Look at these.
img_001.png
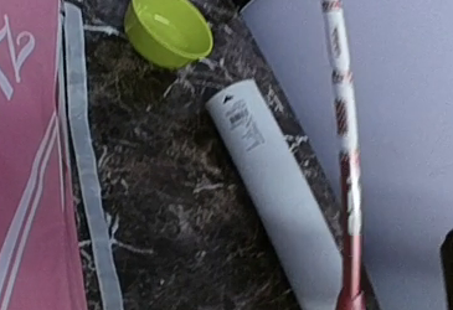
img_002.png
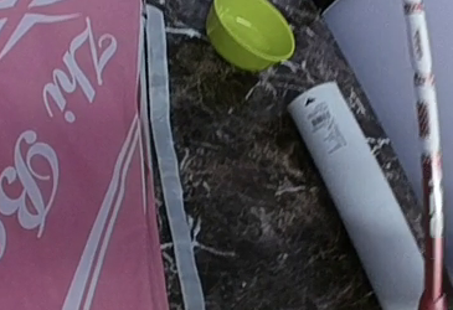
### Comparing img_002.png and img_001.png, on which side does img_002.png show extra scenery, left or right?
Left.

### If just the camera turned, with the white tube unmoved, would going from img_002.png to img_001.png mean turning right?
Yes.

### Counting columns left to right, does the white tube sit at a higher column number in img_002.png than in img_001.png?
Yes.

